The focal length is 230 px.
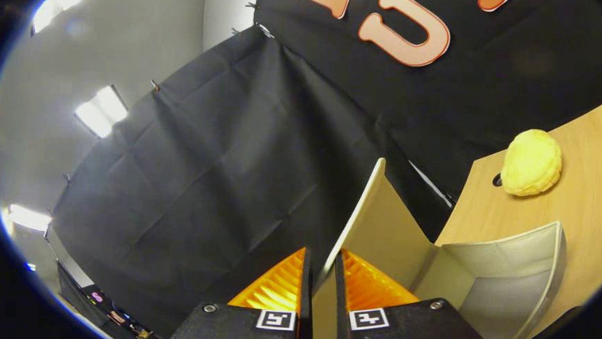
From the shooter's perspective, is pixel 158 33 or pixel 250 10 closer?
pixel 250 10

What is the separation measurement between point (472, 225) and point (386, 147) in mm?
594

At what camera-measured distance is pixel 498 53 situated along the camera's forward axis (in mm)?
381

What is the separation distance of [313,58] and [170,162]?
3.068 ft

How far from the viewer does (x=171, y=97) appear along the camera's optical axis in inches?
42.48

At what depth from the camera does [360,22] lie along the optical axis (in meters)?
0.69

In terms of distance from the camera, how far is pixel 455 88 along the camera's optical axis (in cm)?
60.9

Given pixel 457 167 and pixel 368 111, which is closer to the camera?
pixel 457 167

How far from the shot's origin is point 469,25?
388mm

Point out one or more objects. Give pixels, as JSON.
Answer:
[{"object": "wooden table", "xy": [589, 221]}, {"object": "yellow plush toy", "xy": [531, 162]}, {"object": "storage box", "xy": [499, 284]}]

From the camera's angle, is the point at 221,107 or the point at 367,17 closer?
the point at 367,17

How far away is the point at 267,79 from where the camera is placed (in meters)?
1.08

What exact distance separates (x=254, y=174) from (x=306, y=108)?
16.28 inches

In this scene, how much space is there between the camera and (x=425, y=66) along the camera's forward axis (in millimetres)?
643

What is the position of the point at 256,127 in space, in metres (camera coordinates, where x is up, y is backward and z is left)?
(0.215, -1.006, 0.205)

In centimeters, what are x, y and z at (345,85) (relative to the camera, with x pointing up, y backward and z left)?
(47.3, -104.0, -21.4)

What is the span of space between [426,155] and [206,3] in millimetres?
3610

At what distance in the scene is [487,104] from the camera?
21.46 inches
